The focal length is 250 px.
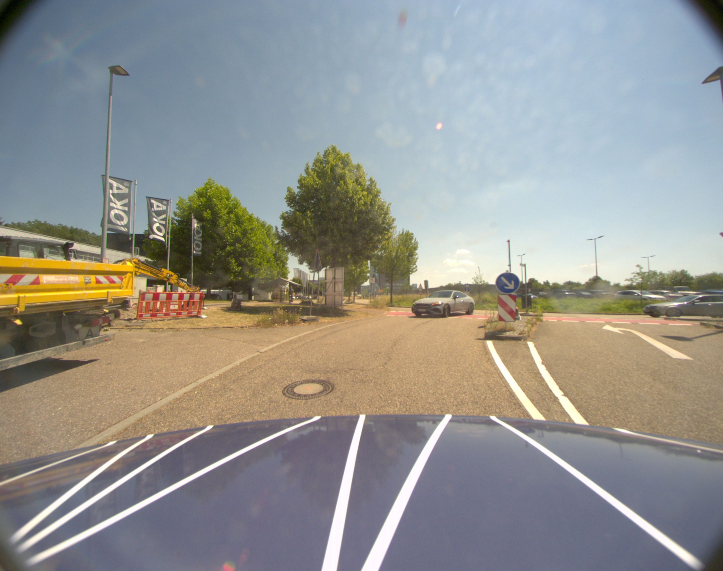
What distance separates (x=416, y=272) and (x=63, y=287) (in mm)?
27820

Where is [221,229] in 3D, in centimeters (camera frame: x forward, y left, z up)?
(2126, 1186, 491)

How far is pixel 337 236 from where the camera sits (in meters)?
13.2

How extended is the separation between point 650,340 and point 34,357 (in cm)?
1541

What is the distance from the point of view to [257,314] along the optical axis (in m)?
13.2

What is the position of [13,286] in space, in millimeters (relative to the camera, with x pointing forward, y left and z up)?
(3238, 4455, 28)

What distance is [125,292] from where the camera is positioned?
495 cm

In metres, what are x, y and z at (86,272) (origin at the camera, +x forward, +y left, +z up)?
(4.90, 5.33, 0.31)

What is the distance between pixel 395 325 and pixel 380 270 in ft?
72.2

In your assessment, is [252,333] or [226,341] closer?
[226,341]

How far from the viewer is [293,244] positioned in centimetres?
1568

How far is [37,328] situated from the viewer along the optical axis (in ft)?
13.1

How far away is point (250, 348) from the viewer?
6947mm

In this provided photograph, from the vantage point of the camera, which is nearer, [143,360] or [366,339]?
[143,360]

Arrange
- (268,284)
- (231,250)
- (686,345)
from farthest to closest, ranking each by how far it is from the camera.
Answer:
(268,284), (231,250), (686,345)

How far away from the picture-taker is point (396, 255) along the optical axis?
97.5 feet

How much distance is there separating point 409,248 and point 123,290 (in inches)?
1110

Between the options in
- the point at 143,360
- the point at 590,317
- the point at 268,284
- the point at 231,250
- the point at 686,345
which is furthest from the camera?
the point at 268,284

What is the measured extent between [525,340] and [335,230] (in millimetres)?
9769

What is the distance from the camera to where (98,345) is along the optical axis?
470 cm

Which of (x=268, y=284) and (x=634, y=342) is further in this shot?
(x=268, y=284)

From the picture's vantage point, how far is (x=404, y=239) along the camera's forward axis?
102 feet

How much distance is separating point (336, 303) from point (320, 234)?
3.85 m
